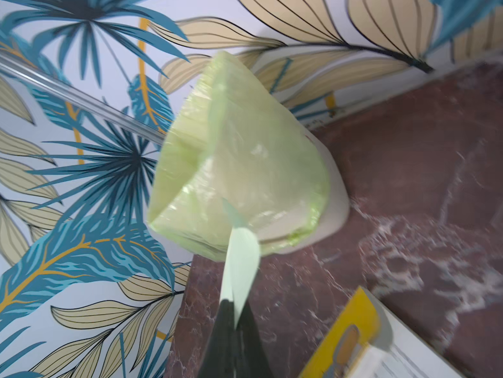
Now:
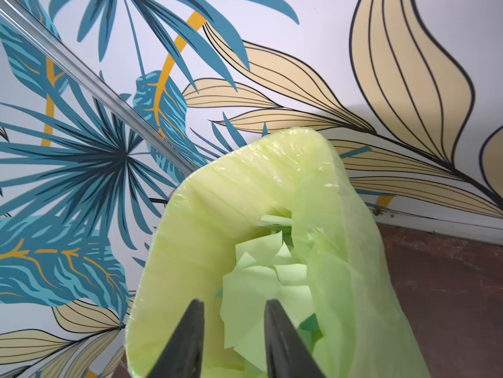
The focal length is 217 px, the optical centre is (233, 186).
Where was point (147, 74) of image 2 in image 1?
[132, 82]
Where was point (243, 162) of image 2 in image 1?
[197, 100]
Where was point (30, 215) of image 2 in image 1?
[84, 216]
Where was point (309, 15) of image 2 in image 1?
out of view
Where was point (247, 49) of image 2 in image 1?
[180, 26]
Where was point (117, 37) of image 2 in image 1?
[105, 63]
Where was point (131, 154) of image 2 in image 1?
[143, 155]
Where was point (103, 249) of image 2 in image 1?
[142, 233]
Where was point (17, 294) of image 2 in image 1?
[91, 275]
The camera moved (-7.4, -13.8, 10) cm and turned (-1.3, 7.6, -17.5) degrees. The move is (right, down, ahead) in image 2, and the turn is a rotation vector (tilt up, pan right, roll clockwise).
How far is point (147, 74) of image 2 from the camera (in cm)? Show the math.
In image 1: (132, 82)
Lens distortion: small, but non-square pixels can throw off triangulation
Estimated depth ≈ 40.5 cm
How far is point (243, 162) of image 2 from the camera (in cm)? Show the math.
In image 1: (197, 100)
Lens distortion: small, but non-square pixels can throw off triangulation
Estimated depth ≈ 25.8 cm
